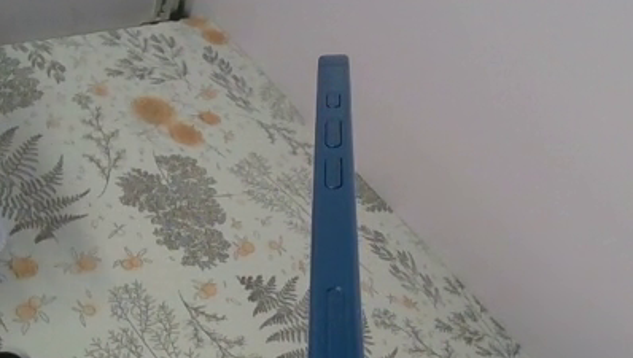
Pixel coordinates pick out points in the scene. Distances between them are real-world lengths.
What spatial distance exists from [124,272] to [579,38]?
1.250 feet

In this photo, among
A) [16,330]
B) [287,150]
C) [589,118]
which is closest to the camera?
[16,330]

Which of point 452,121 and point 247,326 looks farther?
point 452,121

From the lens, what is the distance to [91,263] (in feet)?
1.710

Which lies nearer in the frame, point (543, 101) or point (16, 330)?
point (16, 330)

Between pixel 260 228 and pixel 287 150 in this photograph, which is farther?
pixel 287 150

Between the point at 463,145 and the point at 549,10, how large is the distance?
136 mm

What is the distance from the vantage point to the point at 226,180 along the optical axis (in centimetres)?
63.6

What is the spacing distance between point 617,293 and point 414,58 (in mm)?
265

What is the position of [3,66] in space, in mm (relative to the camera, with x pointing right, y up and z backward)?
(-285, 101, -644)

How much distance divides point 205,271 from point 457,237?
0.238 meters

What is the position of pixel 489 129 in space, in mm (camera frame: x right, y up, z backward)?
(146, 40, -583)

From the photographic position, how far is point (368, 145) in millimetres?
691

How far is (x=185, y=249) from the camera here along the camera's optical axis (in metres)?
0.562

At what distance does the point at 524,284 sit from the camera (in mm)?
592

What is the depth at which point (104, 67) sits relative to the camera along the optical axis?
0.690 metres

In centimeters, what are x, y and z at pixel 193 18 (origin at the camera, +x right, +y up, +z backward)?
(-13.9, 17.9, -80.6)

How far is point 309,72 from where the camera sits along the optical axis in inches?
28.55

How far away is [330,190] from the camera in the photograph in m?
0.125

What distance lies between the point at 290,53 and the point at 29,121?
0.891 ft

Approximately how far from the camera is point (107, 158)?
0.606 m

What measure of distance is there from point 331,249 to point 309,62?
24.60 inches

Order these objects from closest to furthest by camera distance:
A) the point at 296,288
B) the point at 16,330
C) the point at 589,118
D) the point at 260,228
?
the point at 16,330 < the point at 589,118 < the point at 296,288 < the point at 260,228
